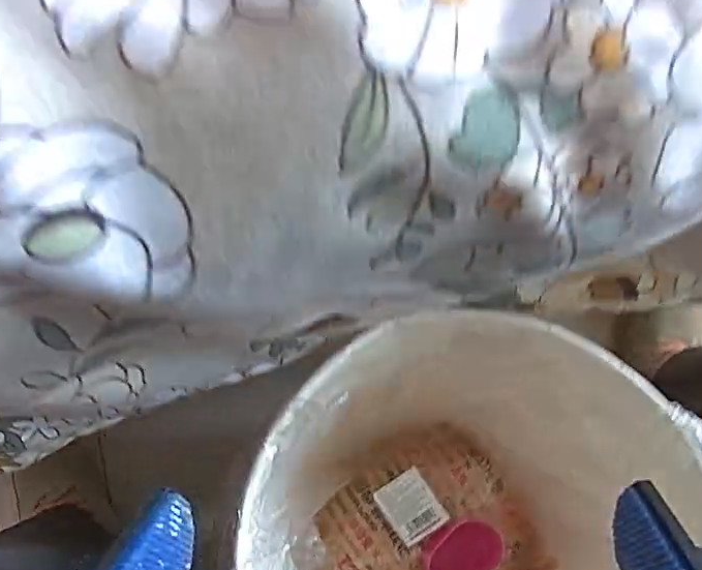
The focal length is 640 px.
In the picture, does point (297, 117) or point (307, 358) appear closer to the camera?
point (297, 117)

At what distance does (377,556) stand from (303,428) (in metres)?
0.206

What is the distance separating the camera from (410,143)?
11.7 cm

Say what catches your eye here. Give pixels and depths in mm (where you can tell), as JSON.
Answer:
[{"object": "pink cap", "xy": [464, 559], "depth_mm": 466}, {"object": "white trash bin", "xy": [299, 471]}, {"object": "tan printed wrapper", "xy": [402, 522], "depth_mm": 470}, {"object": "floral daisy cloth", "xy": [299, 5], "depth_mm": 101}]

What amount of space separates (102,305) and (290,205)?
50 mm

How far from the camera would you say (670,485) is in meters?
0.300

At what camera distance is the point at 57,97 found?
101 mm

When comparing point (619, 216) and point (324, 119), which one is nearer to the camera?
point (324, 119)

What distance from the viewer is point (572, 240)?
5.94 inches

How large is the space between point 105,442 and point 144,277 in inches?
18.60

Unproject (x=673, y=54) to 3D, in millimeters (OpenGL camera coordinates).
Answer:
(67, 51, -116)

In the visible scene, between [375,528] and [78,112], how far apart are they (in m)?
0.425

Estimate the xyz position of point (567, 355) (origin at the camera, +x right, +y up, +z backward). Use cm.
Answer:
(11.0, -3.5, -31.0)

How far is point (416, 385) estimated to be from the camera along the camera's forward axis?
15.45 inches

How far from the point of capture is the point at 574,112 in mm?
123

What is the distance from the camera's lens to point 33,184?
106 mm

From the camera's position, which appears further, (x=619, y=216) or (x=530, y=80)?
(x=619, y=216)

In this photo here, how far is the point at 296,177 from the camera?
118 mm
